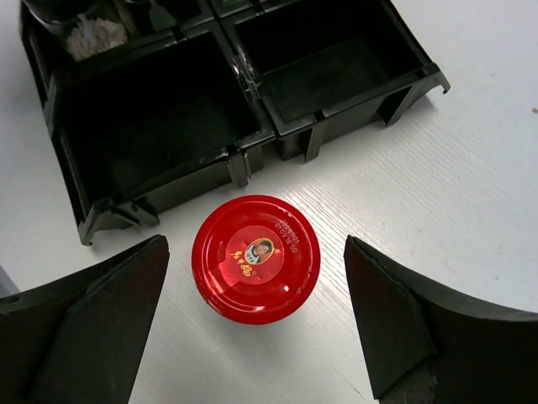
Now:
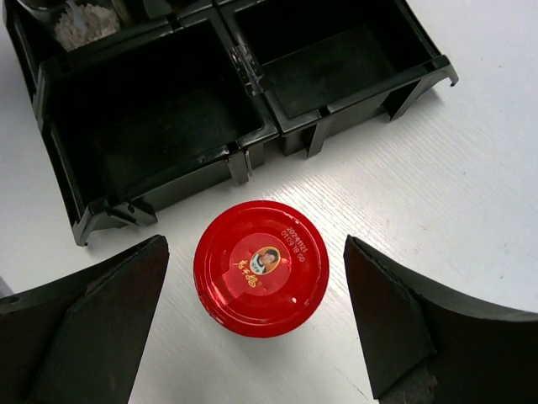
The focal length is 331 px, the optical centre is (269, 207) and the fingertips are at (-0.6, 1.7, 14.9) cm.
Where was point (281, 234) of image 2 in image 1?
[274, 226]
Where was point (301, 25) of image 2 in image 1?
[299, 37]
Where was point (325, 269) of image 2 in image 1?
[317, 259]
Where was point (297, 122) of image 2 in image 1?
[293, 126]
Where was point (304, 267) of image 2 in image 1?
[296, 257]
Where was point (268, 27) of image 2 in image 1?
[267, 38]
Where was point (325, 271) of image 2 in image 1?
[317, 261]
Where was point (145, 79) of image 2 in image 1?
[150, 87]
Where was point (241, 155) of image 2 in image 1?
[240, 157]
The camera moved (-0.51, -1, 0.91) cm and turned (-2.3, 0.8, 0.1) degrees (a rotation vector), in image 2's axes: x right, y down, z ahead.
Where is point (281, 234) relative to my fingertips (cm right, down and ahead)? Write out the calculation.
Same point in image 1: (274, 226)
Lens distortion: small
With the camera's turn undone = (274, 226) rotated by (2.3, -0.8, -0.1) degrees = (269, 213)
Disparity in y = 213 - 234 = -21 px
Pixels from centre = 213 - 207 = 6 px
Depth = (focal length × move down - pixels from centre × move ahead) / disparity = (331 × (-1) - 6 × 0.91) / (-21) = (-331 - 5.46) / (-21) = -336.46 / (-21) = 16.0 cm
Right of the camera = (x - centre x) × depth / focal length = (281 - 269) × 16.0 / 331 = 0.6 cm
Down from the camera = (y - centre y) × depth / focal length = (234 - 207) × 16.0 / 331 = 1.3 cm
From the fingertips = (right, down, depth) - fingertips = (0.6, 1.3, 16.0) - (-0.6, 1.7, 14.9) = (1.2, -0.4, 1.1) cm
Between the fingers? maybe
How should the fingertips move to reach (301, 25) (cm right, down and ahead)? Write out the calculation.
Same point in image 1: (299, 37)
Lens distortion: small
With the camera's turn undone = (299, 37) rotated by (2.3, -0.8, -0.1) degrees = (295, 20)
Disparity in x = 295 - 301 = -6 px, too small to triangulate
Estimated depth ≈ 30.4 cm
Right of the camera = (x - centre x) × depth / focal length = (301 - 269) × 30.4 / 331 = 2.9 cm
Down from the camera = (y - centre y) × depth / focal length = (25 - 207) × 30.4 / 331 = -16.7 cm
From the fingertips = (right, down, depth) - fingertips = (2.9, -16.7, 30.4) - (-0.6, 1.7, 14.9) = (3.5, -18.4, 15.5) cm
Between the fingers? no
